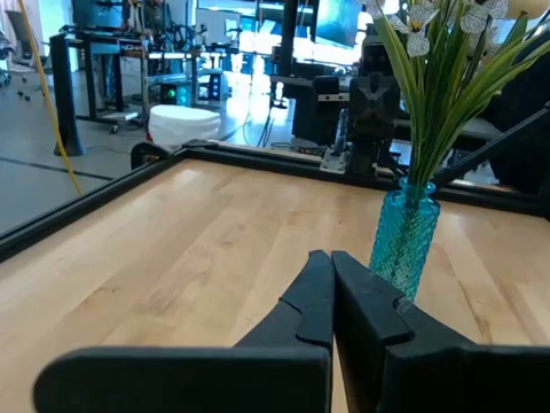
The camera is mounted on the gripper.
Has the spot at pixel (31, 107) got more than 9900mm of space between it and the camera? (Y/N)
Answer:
N
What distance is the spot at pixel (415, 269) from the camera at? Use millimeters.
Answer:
I'd estimate 364mm.
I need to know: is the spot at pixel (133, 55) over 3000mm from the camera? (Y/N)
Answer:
Y
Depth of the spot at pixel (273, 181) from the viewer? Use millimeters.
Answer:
Its depth is about 725mm.
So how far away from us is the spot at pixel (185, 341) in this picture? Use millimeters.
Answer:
Roughly 323mm from the viewpoint.
